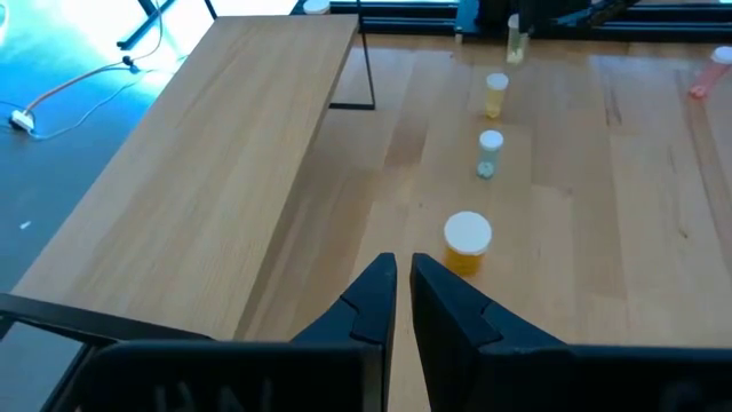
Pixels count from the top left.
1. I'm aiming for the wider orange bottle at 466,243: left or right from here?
Right
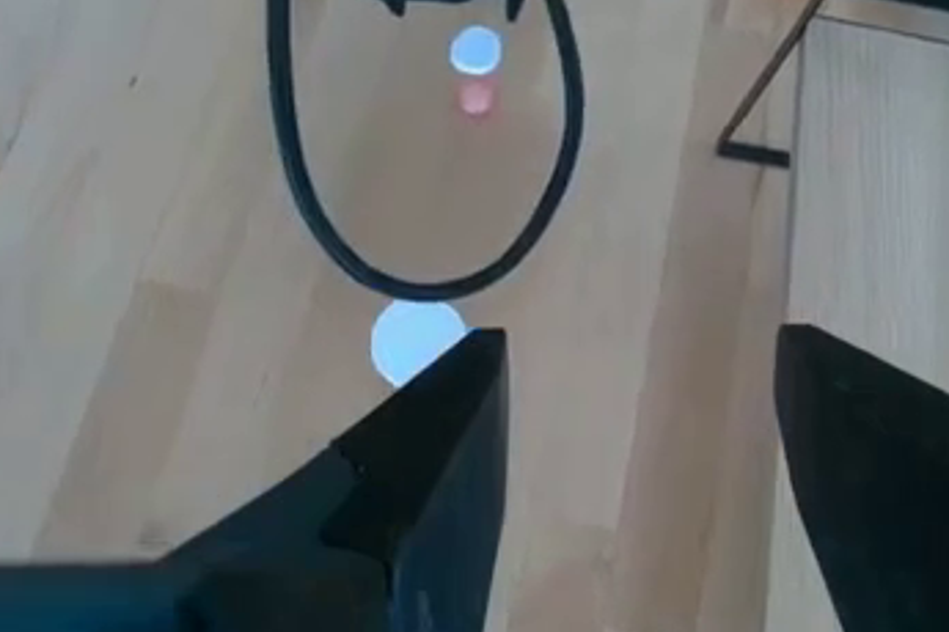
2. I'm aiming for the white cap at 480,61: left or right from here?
Left
